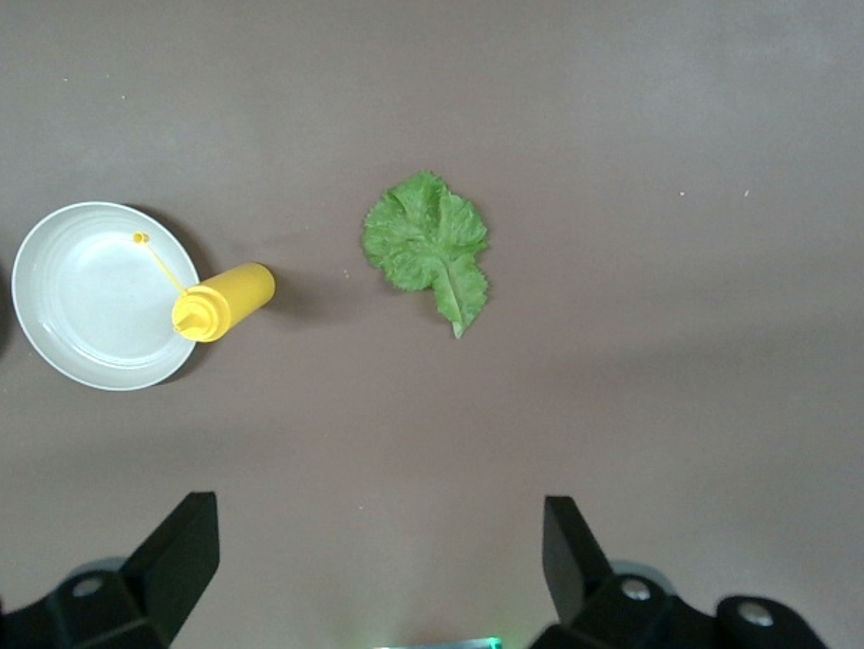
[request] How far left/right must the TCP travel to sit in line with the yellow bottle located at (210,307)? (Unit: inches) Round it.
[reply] Left by 6 in.
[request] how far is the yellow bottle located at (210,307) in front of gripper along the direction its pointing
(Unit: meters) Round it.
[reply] 0.28 m.
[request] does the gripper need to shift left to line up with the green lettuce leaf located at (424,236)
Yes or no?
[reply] No.
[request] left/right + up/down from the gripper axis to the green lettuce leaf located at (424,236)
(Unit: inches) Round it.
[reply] Right by 1 in / up by 3 in.
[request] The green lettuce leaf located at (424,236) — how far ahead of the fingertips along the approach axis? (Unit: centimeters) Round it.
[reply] 41 cm.
